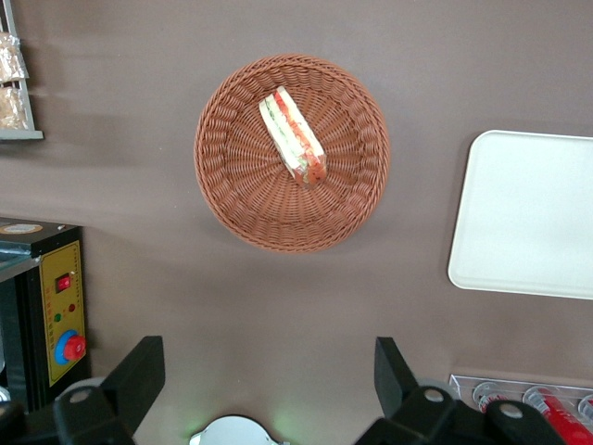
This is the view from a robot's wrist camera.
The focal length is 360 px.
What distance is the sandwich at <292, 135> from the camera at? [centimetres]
47.9
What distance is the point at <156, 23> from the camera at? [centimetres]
55.0
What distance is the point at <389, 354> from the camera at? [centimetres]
12.9
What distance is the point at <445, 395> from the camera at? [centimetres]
10.3
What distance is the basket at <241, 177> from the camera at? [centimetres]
58.8
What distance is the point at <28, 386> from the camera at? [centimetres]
54.5
